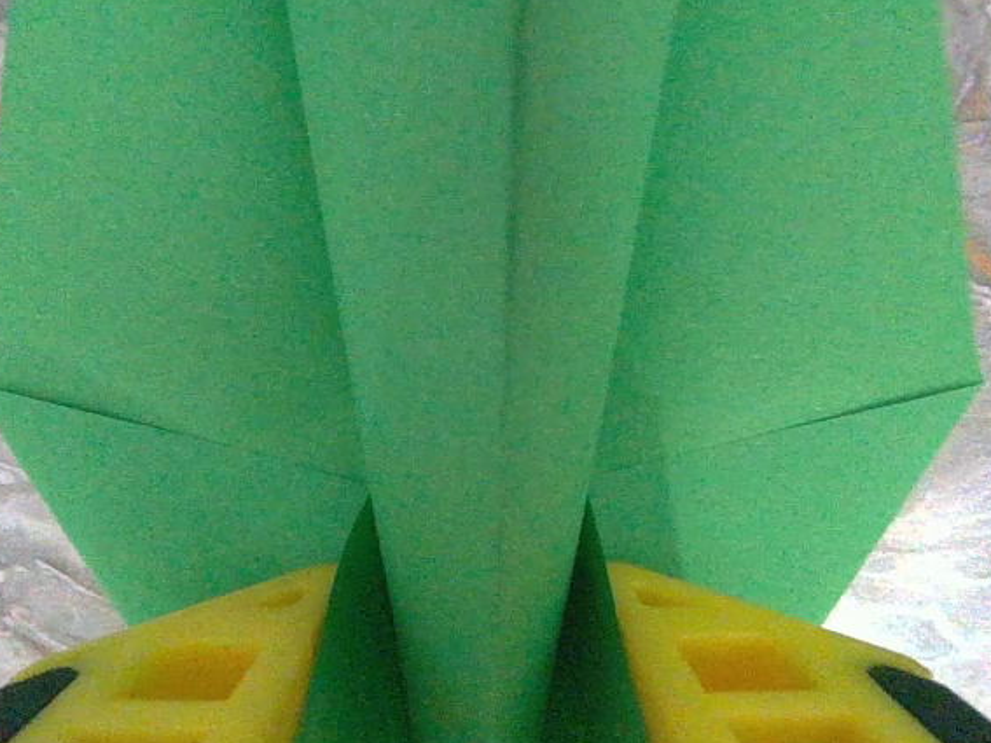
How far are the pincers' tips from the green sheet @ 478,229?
The gap is 2.3 in.
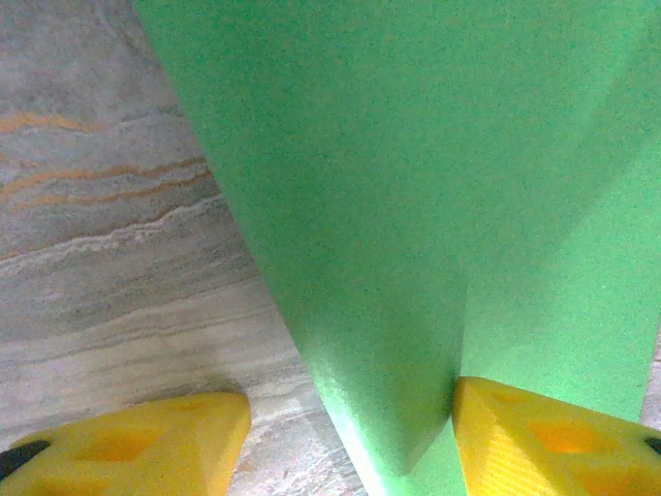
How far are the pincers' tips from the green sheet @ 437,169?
The gap is 2.2 in.
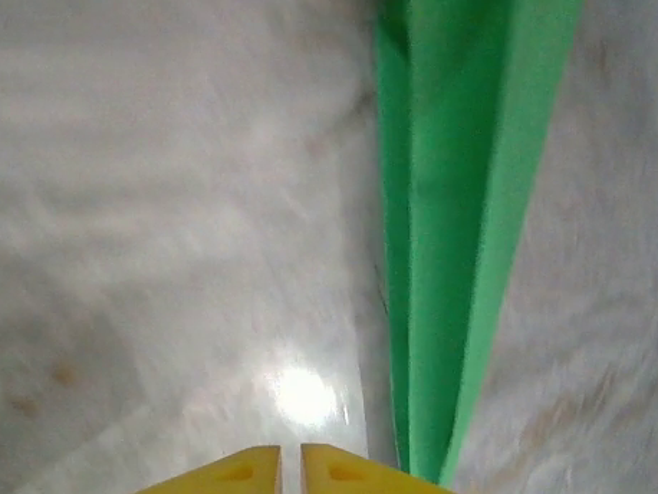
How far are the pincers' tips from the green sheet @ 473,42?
The gap is 3.9 in.
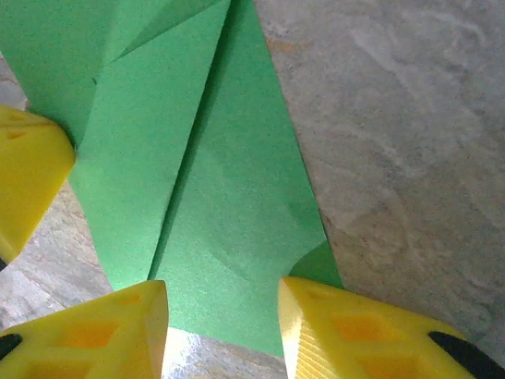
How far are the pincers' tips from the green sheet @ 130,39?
The gap is 2.7 in.
